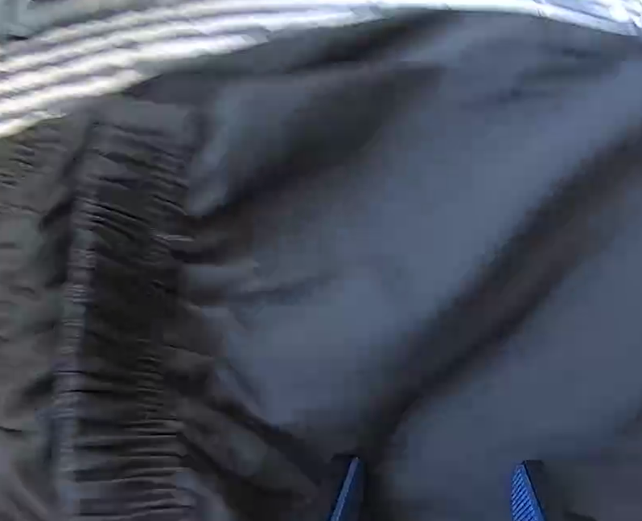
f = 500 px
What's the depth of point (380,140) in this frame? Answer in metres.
approximately 0.169 m
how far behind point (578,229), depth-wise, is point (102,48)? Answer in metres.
approximately 0.103 m
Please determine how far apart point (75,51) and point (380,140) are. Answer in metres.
approximately 0.215 m
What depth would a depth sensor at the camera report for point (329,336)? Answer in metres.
approximately 0.142 m
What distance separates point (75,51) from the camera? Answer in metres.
approximately 0.260 m
